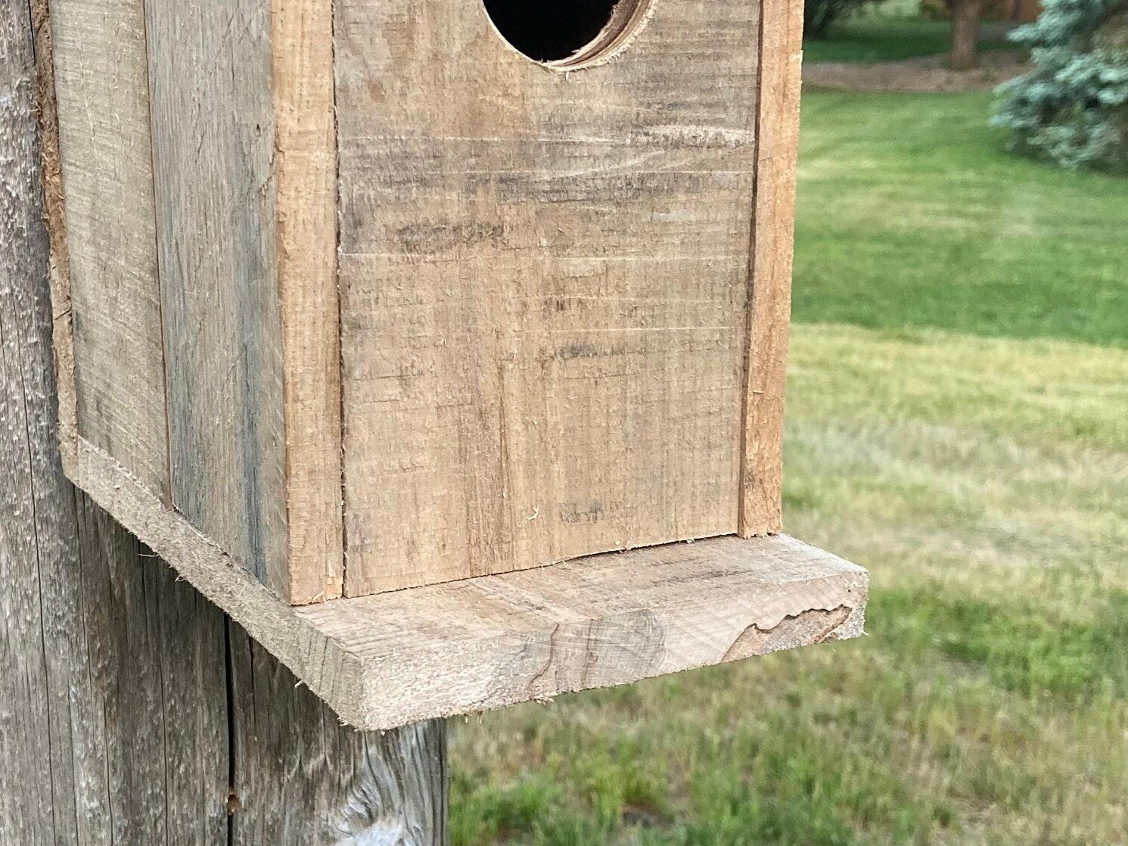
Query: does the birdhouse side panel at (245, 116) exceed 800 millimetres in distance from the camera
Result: no
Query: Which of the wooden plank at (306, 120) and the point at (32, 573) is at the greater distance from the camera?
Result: the point at (32, 573)
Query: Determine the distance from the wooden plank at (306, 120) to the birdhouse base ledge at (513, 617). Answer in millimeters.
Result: approx. 113 millimetres
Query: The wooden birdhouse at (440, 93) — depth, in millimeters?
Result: approx. 581 millimetres
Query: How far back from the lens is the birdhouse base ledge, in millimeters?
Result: approx. 577 millimetres
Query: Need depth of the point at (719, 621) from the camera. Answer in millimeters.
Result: approx. 586 millimetres
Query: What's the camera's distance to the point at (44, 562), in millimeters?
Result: approx. 684 millimetres
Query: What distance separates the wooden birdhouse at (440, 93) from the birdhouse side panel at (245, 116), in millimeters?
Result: approx. 43 millimetres
